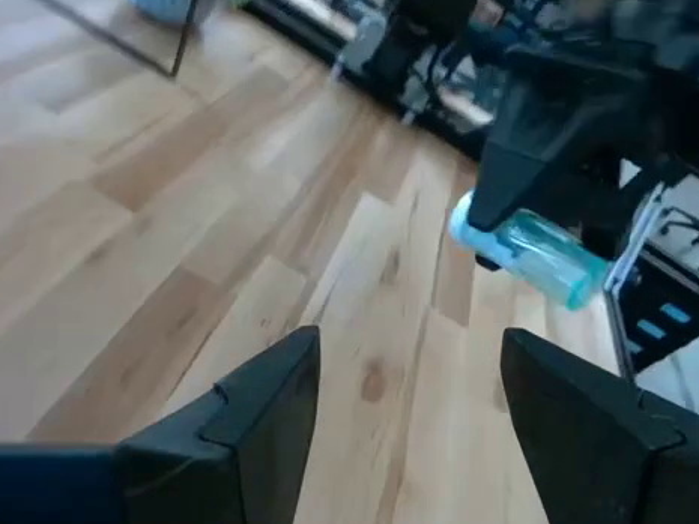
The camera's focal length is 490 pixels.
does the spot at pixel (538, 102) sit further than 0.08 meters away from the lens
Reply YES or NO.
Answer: YES
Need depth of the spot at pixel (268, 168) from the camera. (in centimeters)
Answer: 43.6 centimeters
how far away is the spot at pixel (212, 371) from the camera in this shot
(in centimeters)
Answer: 28.8 centimeters
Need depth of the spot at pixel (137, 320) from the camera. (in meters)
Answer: 0.288 meters
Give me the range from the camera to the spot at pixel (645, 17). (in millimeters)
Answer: 185 millimeters
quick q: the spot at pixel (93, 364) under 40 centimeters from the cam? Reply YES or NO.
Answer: YES
